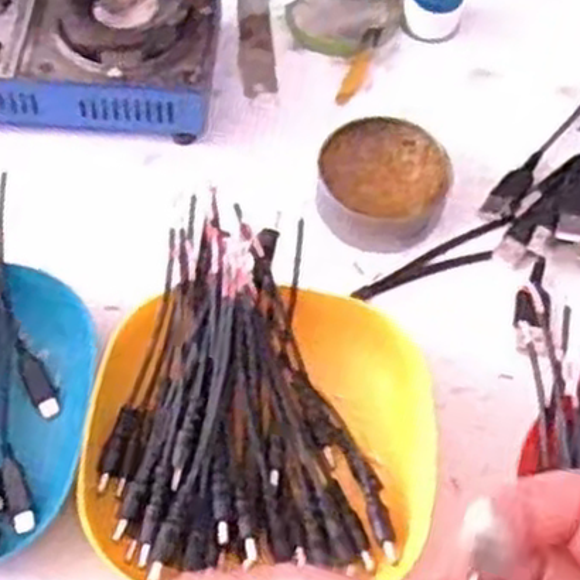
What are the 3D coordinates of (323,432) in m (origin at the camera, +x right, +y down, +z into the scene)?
(0.014, 0.060, 0.446)

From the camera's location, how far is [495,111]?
0.548 metres

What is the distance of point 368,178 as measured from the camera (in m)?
0.505

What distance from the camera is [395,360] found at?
0.452 meters

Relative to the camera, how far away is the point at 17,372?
448 mm

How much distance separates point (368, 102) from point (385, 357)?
0.532 ft

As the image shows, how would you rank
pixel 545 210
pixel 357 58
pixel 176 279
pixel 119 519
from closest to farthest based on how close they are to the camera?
1. pixel 119 519
2. pixel 176 279
3. pixel 545 210
4. pixel 357 58

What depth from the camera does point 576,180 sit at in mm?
509

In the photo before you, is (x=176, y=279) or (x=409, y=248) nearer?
(x=176, y=279)

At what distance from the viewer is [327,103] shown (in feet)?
1.811

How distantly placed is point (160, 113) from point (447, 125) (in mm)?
150

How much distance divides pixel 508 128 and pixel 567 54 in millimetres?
60

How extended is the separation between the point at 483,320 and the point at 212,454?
14.9 centimetres

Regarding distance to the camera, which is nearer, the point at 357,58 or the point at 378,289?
the point at 378,289

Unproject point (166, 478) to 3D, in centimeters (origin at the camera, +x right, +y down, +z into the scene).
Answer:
(-4.9, 7.5, 41.2)

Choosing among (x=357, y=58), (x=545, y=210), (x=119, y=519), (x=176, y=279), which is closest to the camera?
(x=119, y=519)

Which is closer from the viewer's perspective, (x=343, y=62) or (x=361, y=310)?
(x=361, y=310)

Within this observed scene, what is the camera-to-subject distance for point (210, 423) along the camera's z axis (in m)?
0.422

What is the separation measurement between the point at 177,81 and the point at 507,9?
0.200 m

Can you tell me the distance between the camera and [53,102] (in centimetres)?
50.8

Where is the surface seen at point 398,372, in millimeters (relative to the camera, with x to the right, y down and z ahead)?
(46, 35, 451)

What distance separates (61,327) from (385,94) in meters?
0.216

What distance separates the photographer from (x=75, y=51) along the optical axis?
510 millimetres
